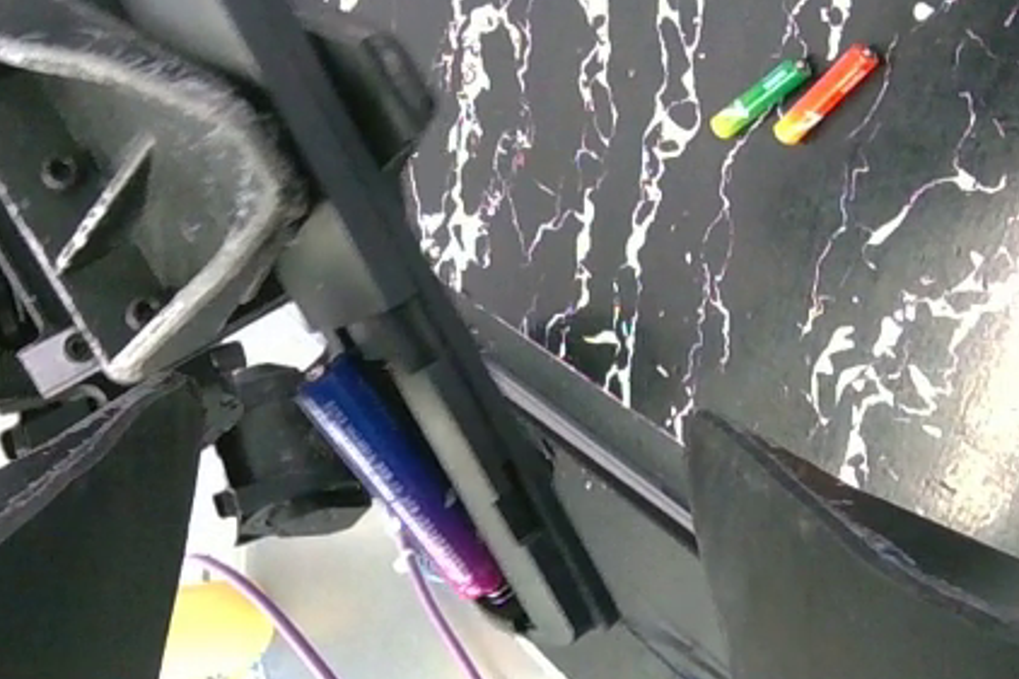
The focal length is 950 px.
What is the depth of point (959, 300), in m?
0.31
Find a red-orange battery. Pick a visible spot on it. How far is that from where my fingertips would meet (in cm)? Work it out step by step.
Where the fingertips would meet: pixel (437, 438), depth ≈ 14.9 cm
Red-orange battery: pixel (860, 61), depth ≈ 32.2 cm
Forward = object depth − fingertip depth = 32.2 − 14.9 = 17.3 cm
Right of the fingertips ≈ 14.3 cm
Down from the fingertips ≈ -10.6 cm
Distance = √(forward² + right² + down²) = √(17.3² + 14.3² + (-10.6)²) = 24.8 cm
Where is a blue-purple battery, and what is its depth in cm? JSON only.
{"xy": [382, 450], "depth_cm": 14.0}
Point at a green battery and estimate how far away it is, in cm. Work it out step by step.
Pixel: (790, 73)
Edge pixels: (715, 134), (806, 61)
Size in pixels = √((806 − 715)² + (134 − 61)²) = 117 px
True size ≈ 4.3 cm
Depth = focal length × true size ÷ size in pixels = 950 × 4.3 ÷ 117 = 34.9 cm
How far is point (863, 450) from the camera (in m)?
0.35
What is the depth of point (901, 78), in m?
0.32
